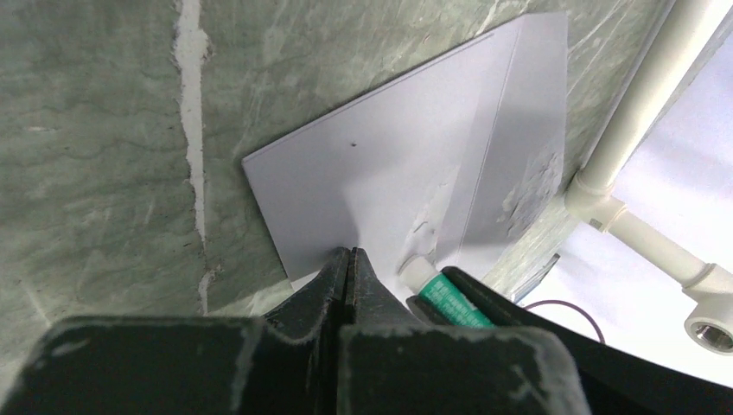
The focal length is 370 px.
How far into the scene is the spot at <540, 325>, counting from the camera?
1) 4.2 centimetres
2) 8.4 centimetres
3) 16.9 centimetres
3)
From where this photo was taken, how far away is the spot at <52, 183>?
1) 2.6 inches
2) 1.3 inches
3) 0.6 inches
1)
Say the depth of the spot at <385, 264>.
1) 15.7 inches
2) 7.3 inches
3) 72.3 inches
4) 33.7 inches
2)
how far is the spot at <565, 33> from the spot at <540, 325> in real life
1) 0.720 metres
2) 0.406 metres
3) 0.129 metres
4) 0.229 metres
3)
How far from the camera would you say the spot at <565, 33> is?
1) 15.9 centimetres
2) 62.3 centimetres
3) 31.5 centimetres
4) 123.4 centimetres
1)
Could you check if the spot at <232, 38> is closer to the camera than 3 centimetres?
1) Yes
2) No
2)
